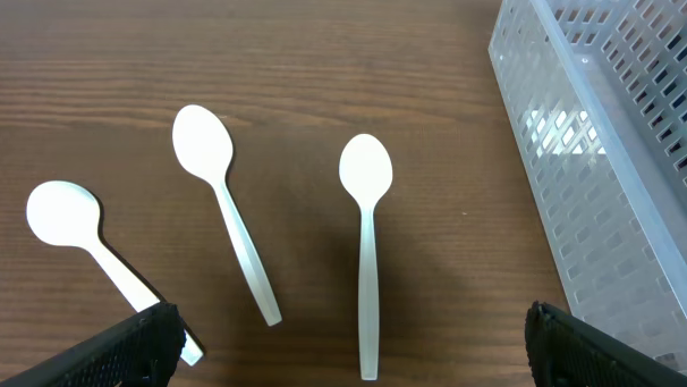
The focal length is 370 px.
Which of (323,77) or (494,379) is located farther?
(323,77)

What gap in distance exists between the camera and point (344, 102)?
30.0cm

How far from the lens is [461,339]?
0.202 metres

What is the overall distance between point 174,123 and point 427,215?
202 mm

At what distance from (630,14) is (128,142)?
0.416 meters

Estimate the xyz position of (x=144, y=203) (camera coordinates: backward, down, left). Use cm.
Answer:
(-24.4, 0.7, 13.1)

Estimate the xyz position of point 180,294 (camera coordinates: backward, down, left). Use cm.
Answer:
(-21.2, 5.8, 9.3)

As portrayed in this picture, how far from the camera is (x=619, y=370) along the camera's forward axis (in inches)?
2.48

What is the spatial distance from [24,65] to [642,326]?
46.2 cm

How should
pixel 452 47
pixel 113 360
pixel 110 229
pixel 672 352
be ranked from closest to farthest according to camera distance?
pixel 113 360 → pixel 672 352 → pixel 110 229 → pixel 452 47

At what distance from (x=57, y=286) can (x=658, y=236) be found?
0.987 feet

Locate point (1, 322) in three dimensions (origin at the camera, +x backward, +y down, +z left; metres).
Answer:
(-0.201, 0.070, 0.185)

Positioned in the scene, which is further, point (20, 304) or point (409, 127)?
point (409, 127)

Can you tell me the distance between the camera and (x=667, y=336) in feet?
0.466

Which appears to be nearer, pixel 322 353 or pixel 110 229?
pixel 322 353

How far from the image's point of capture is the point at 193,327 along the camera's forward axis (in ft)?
0.664

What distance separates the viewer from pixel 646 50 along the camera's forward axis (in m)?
0.287

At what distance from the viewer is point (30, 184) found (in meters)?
0.250

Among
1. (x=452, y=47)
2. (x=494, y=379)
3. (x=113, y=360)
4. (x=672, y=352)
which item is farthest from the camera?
(x=452, y=47)

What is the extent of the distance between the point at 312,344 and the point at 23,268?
0.580 ft

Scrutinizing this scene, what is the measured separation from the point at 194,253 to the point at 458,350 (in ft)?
0.536

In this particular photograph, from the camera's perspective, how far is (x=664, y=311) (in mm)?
143

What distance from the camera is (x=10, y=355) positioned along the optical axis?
7.58 inches
